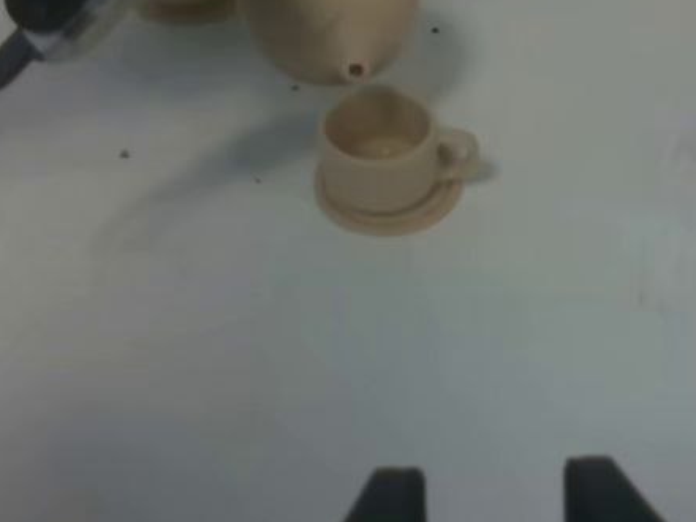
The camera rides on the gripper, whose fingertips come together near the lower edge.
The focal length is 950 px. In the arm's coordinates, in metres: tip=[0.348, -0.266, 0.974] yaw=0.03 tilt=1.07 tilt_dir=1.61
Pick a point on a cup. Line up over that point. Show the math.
Cup: pixel (380, 143)
Spot straight below the gripper: below the picture
Error right in the picture ≈ -0.039 m
Error up in the picture ≈ 0.295 m
Picture right, in the arm's axes = (cos(yaw), sin(yaw)) = (cos(0.03), sin(0.03)) = (1.000, 0.030)
Picture up, in the arm's axes = (-sin(yaw), cos(yaw)) = (-0.030, 1.000)
Move = error right * picture right + error up * picture up = -0.039 * (1.000, 0.030) + 0.295 * (-0.030, 1.000) = (-0.048, 0.294) m
New position = tip + move = (0.348, -0.266) + (-0.048, 0.294) = (0.300, 0.028) m
Distance to move = sqrt((-0.048)^2 + 0.294^2) = 0.298 m
Lined up to begin with (within 0.02 m)? 0.298 >= 0.02, so no
